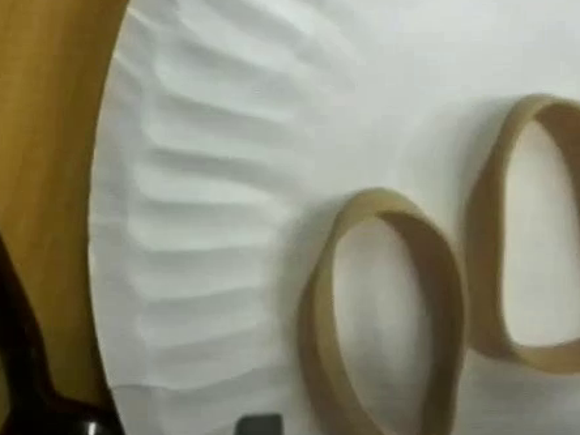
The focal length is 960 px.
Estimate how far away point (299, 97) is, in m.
0.168
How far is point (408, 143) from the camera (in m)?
0.173
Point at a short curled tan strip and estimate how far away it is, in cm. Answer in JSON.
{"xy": [578, 129], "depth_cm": 17.1}
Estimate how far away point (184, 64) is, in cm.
16.0
